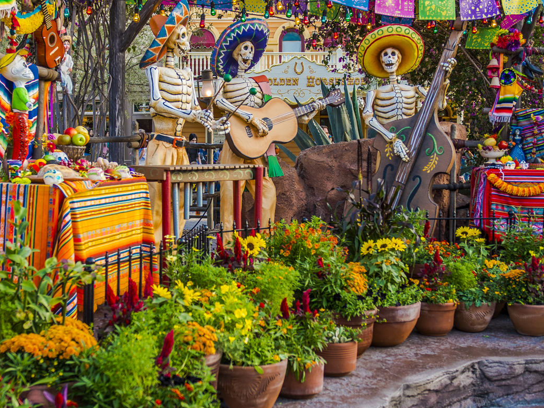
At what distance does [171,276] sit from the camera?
4029mm

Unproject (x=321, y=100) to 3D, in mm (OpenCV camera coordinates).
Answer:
(532, -1116, 7687)

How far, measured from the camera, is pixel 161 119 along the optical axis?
6500 mm

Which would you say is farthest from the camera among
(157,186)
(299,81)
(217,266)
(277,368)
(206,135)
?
(299,81)

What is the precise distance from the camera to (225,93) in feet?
23.4

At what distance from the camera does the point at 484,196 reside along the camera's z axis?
23.5 ft

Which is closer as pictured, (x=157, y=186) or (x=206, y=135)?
(x=157, y=186)

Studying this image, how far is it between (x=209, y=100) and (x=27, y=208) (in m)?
3.16

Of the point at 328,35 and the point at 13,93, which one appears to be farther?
the point at 328,35

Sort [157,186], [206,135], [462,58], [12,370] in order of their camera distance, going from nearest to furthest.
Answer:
[12,370] → [157,186] → [462,58] → [206,135]

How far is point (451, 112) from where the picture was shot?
1064 centimetres

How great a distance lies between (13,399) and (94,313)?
1.68 m

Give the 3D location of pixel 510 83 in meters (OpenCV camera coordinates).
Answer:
(2.67, -1.35, 8.07)

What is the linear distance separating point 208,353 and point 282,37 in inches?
858

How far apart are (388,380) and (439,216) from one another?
3.97 m

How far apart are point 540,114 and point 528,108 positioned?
1.52 meters

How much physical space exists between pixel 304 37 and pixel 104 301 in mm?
19911

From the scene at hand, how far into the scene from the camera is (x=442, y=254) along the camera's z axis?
5.49m

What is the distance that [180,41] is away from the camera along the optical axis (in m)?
6.58

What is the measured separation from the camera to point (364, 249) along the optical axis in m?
4.96

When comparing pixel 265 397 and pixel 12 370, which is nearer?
pixel 12 370

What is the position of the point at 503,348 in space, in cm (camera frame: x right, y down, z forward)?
(161, 100, 501)

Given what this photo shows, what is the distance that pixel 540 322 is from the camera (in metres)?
5.25
